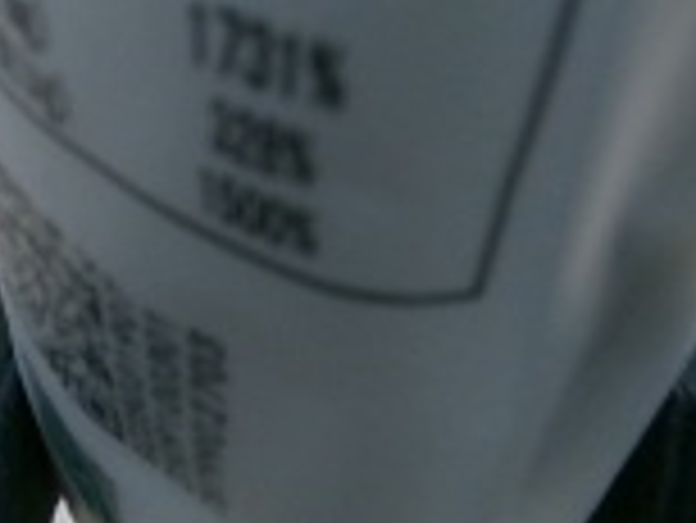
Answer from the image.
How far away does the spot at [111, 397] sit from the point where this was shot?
6cm from the camera.
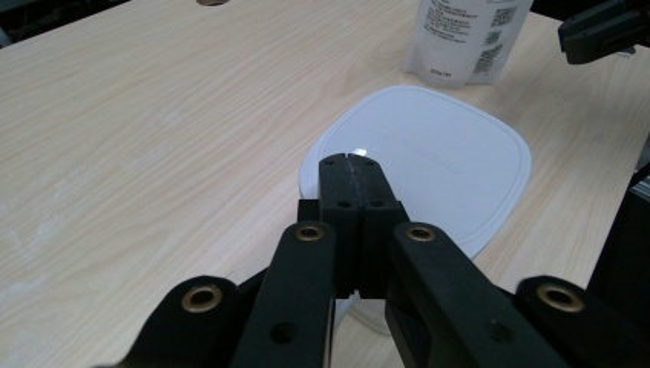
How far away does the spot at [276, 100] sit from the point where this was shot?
33cm from the camera.
